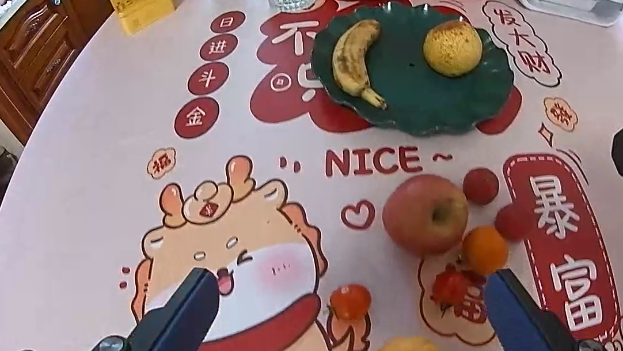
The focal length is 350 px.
Q: If you cut the photo vertically between the banana and the small orange fruit located at (485, 250), would the small orange fruit located at (485, 250) be on the left-hand piece?
[1] no
[2] yes
A: [1]
Q: Looking from the camera, should the label 'the banana is on the left of the small orange fruit located at (485, 250)' be rejected?
[1] yes
[2] no
A: [2]
Q: Raising the minimum range of a depth filter until one of the banana or the red apple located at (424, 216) is dropped, which goes first?
[1] the red apple
[2] the banana
A: [1]
Q: Using top-left origin pixel coordinates, which of the red apple or the banana has the minimum vertical coordinate?
[1] the banana
[2] the red apple
A: [1]
Q: In a depth map coloured red for near and blue for far, would the red apple be bluer than the banana?
[1] yes
[2] no
A: [2]
